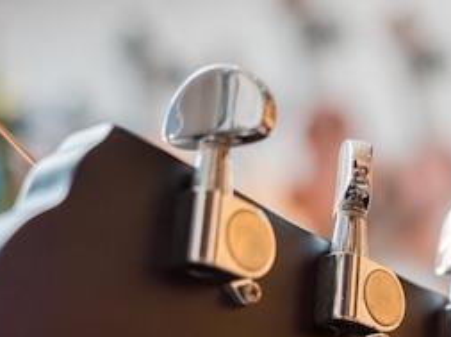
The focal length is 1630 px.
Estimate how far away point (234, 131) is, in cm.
31.5
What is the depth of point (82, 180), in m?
0.307
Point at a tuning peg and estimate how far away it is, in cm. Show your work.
Pixel: (213, 195)
Edge pixels: (214, 65), (239, 304)
Span in pixels = √((239 − 214)² + (304 − 65)²) = 240 px
Physical span ≈ 4.7 cm
Distance = focal length × physical span ÷ span in pixels = 1630 × 4.7 ÷ 240 = 31.9 cm
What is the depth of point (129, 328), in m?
0.314
